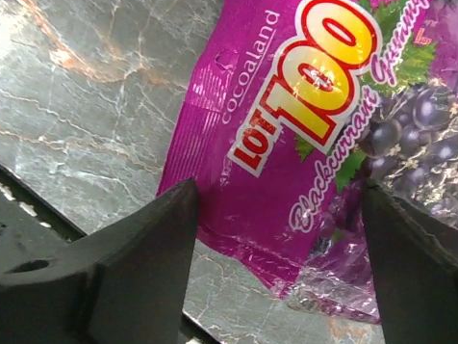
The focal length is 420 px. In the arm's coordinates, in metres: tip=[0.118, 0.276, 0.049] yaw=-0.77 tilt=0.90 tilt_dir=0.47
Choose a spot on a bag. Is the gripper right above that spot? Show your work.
Bag: at (378, 100)
Spot straight below the gripper: (279, 187)
Gap right in the image ≈ 0.027 m
Gap up in the image ≈ 0.031 m
Image right, in the arm's axes = (cos(yaw), sin(yaw)) = (cos(-0.77), sin(-0.77)) = (0.718, -0.696)
Image up, in the arm's axes = (-sin(yaw), cos(yaw)) = (0.696, 0.718)
Move = gap right * image right + gap up * image up = 0.027 * (0.718, -0.696) + 0.031 * (0.696, 0.718) = (0.041, 0.003) m
Target = tip + move = (0.118, 0.276) + (0.041, 0.003) = (0.159, 0.279) m
Length of the move = sqrt(0.041^2 + 0.003^2) = 0.041 m
Lined up (within 0.02 m)? 0.041 >= 0.02, so no
